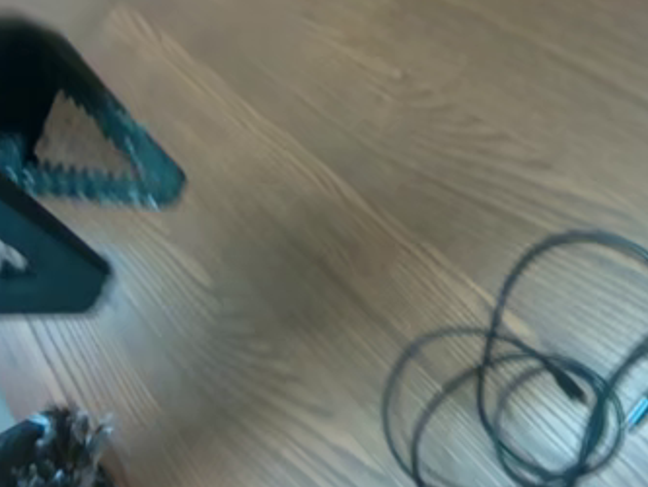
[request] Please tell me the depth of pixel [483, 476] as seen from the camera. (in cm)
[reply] Its depth is about 47.3 centimetres.
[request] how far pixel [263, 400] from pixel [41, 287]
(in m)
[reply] roughly 0.446 metres
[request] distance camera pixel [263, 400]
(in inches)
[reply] Close to 23.2 inches.
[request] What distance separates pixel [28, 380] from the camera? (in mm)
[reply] 746 millimetres from the camera.
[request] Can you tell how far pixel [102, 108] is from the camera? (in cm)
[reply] It's about 24.7 centimetres away.
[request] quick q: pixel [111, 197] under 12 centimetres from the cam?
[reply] No
